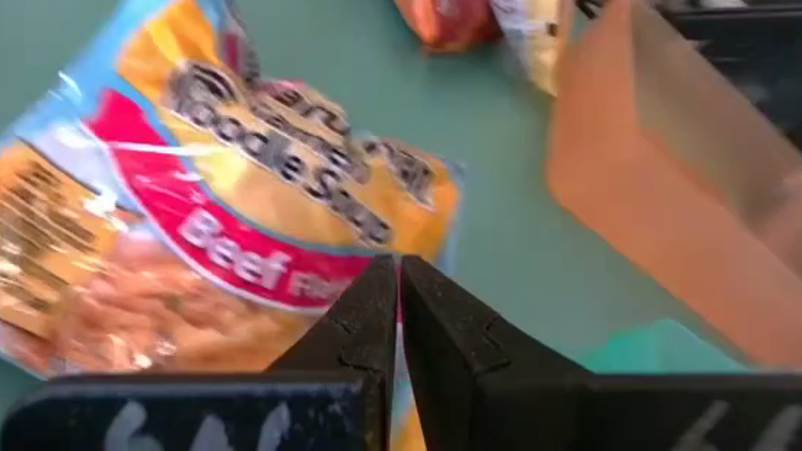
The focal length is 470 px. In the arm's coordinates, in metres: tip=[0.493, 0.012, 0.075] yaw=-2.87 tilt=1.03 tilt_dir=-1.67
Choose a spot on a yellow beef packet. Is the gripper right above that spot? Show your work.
Yellow beef packet: pixel (207, 203)
Where the gripper would land: (271, 352)
Error right in the image ≈ -0.041 m
Error up in the image ≈ 0.020 m
Image right, in the arm's axes = (cos(yaw), sin(yaw)) = (cos(-2.87), sin(-2.87)) = (-0.963, -0.268)
Image up, in the arm's axes = (-sin(yaw), cos(yaw)) = (0.268, -0.963)
Move = error right × image right + error up × image up = -0.041 × (-0.963, -0.268) + 0.020 × (0.268, -0.963) = (0.045, -0.008) m
New position = tip + move = (0.493, 0.012) + (0.045, -0.008) = (0.538, 0.004) m
Length of the move = √(0.045² + (-0.008)²) = 0.046 m
Lined up (within 0.02 m)? 0.046 ≥ 0.02, so no
